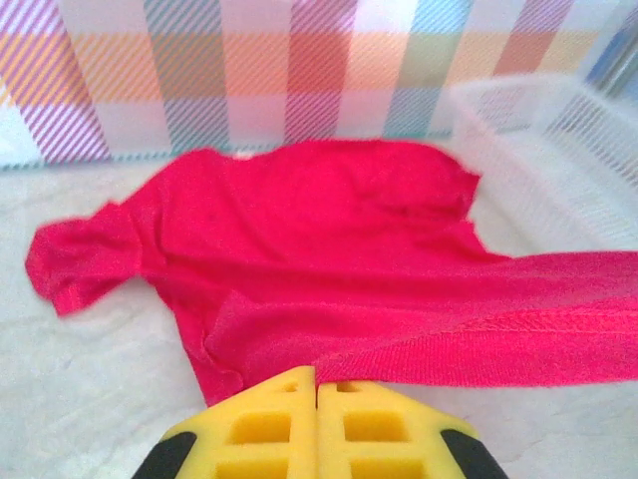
Input: Is the surface at x=389, y=190 nearer than 1200 millimetres to the camera or not? Answer yes or no.
Output: yes
Input: Okay, the surface at x=71, y=300 versus the surface at x=445, y=82: which one's closer to the camera?
Output: The surface at x=71, y=300 sits closer.
Input: From this vantage point, how far off is the surface at x=464, y=146?
Output: I'd say 597 millimetres.
Input: Does the surface at x=447, y=270 appear deeper in the image than the surface at x=262, y=91? Answer yes or no.
Output: no
Input: What distance separates the surface at x=487, y=72 from the camera?
Output: Approximately 643 millimetres.
